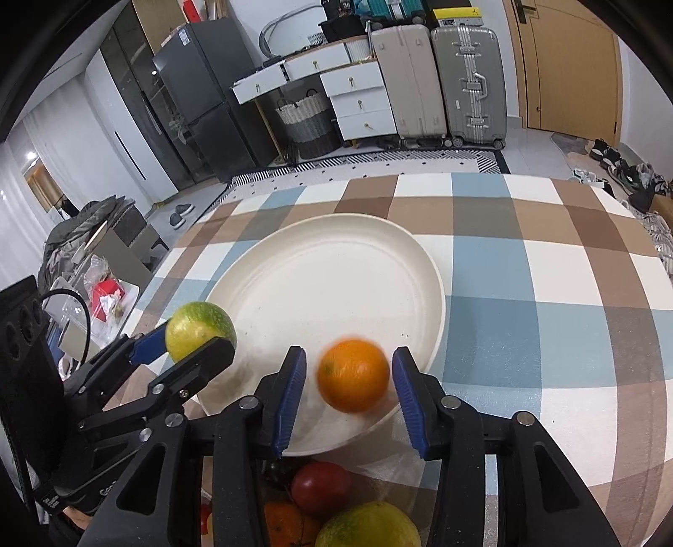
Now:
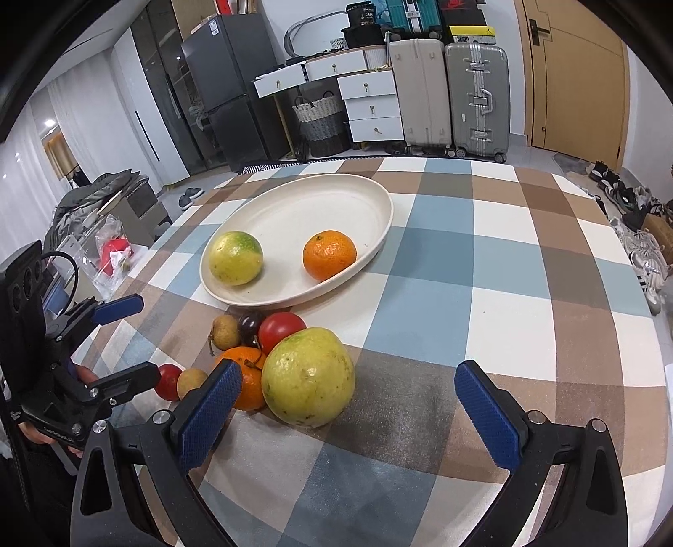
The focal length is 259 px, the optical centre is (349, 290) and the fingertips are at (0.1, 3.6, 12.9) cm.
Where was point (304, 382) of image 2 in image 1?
out of view
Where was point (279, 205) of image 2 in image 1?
[275, 261]
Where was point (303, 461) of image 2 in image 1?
out of view
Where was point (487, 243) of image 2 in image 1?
[551, 315]
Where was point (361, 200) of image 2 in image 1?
[383, 252]
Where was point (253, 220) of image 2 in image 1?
[246, 286]
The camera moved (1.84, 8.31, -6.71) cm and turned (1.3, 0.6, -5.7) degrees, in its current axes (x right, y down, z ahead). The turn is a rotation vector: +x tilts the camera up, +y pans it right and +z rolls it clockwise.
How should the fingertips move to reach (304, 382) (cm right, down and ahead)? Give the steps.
Same point in image 1: out of view, so can't triangulate
Depth ≈ 12.0 cm
Right of the camera ≈ -2.2 cm
Down from the camera ≈ 4.5 cm
Offset = (right, down, depth) - fingertips = (-2.2, 4.5, 12.0) - (0.1, 3.6, 12.9) = (-2.3, 0.9, -0.9) cm
Between the fingers? maybe
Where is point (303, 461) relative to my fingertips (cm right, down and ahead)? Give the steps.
Same point in image 1: out of view, so can't triangulate
Depth ≈ 13.4 cm
Right of the camera ≈ -2.8 cm
Down from the camera ≈ 10.6 cm
Offset = (right, down, depth) - fingertips = (-2.8, 10.6, 13.4) - (0.1, 3.6, 12.9) = (-2.9, 7.0, 0.5) cm
Between the fingers? no
